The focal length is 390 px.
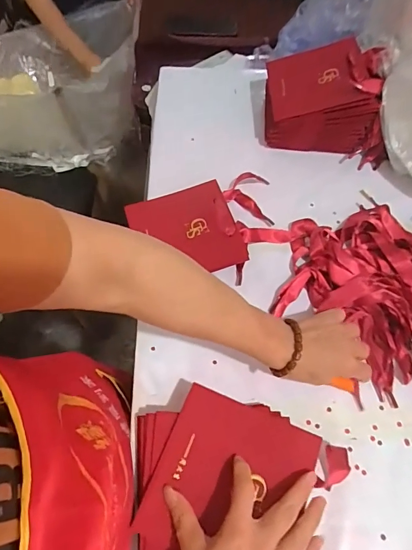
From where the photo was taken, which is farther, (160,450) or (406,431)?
(406,431)

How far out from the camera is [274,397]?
449 millimetres

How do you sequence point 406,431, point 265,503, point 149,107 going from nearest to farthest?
point 265,503 → point 406,431 → point 149,107

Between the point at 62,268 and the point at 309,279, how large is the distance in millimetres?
353

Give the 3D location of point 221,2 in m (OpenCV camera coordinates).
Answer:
(0.042, -0.730, 1.040)

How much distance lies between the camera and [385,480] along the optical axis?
409mm

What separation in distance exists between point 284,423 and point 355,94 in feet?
1.489

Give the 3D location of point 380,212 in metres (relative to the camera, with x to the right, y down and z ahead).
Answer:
(0.247, -0.088, 0.549)

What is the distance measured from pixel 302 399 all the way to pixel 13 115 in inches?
37.54

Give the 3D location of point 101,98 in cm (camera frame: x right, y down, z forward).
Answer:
(-28.7, -48.3, 106.2)

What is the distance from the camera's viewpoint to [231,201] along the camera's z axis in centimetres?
57.2

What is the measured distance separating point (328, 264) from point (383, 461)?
0.766 ft

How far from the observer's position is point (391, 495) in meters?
0.403

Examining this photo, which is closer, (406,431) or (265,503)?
(265,503)

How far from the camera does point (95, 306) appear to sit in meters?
0.286

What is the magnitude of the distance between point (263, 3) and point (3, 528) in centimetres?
124.4

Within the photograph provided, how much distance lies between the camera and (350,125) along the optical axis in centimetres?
58.6

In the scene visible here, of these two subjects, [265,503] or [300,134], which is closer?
[265,503]

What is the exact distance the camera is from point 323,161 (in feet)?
2.051

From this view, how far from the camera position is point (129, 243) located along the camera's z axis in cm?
27.7

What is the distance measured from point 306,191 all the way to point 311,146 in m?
0.084

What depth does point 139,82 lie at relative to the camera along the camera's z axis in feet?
2.628

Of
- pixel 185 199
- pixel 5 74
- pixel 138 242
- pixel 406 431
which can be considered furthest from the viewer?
pixel 5 74
